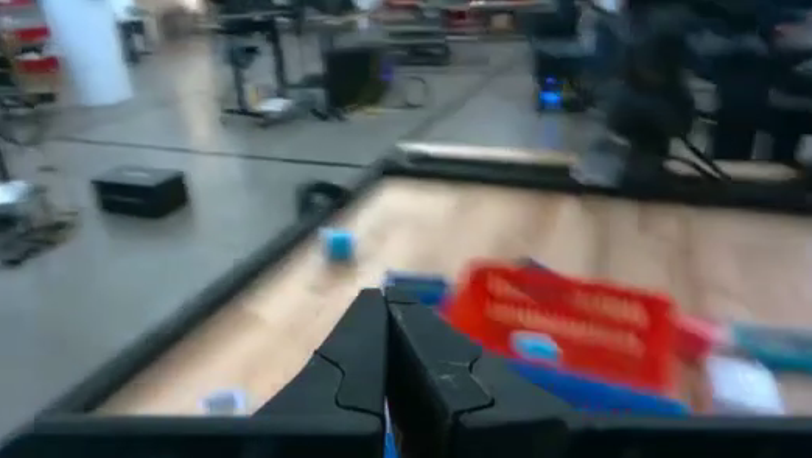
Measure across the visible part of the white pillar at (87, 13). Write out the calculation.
Physical span: about 66.6 cm
Endpoints: (50, 26), (110, 6)
Span in the image = sqrt((110 - 50)^2 + (26 - 6)^2) = 63 px
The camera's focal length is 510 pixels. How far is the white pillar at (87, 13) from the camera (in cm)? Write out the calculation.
Distance = focal length * physical span / span in the image = 510 * 66.6 / 63 = 539.1 cm
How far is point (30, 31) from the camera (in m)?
5.506
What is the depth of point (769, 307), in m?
0.434
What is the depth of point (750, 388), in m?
0.322
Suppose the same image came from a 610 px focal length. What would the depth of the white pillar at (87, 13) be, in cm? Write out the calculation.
Distance = focal length * physical span / span in the image = 610 * 66.6 / 63 = 644.9 cm
